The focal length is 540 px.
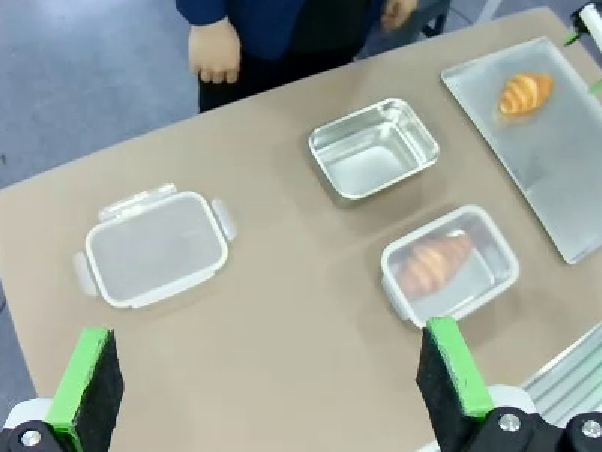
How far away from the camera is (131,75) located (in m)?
1.902

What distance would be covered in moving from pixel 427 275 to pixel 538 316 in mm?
197

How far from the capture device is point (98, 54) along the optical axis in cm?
192.3

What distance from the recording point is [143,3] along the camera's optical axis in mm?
2045

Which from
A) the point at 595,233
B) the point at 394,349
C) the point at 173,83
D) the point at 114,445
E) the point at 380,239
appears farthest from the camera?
the point at 173,83

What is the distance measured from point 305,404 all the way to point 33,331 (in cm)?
38.2

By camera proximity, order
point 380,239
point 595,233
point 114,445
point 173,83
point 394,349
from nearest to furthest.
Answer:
point 114,445, point 394,349, point 380,239, point 595,233, point 173,83

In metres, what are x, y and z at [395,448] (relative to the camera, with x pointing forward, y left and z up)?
(0.687, -0.129, -0.299)

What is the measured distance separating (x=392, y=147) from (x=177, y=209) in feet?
1.169

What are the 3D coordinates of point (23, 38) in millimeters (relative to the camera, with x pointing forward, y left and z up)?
(1911, 1120, 748)

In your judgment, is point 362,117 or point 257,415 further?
point 362,117

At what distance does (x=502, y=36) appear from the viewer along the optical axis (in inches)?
39.77

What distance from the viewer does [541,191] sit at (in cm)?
87.4

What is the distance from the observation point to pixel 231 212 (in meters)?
0.786

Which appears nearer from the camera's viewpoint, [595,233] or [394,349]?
[394,349]

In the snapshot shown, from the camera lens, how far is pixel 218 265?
2.445 feet

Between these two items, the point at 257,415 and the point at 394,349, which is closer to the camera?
the point at 257,415

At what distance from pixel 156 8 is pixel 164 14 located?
49mm

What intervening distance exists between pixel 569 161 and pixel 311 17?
1.736 ft

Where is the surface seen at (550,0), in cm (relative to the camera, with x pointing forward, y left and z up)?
(237.9, -126.9, 110.2)

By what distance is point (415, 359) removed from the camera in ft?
2.429

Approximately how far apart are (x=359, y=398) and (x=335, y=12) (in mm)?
581

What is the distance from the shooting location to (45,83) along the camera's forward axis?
1843 mm
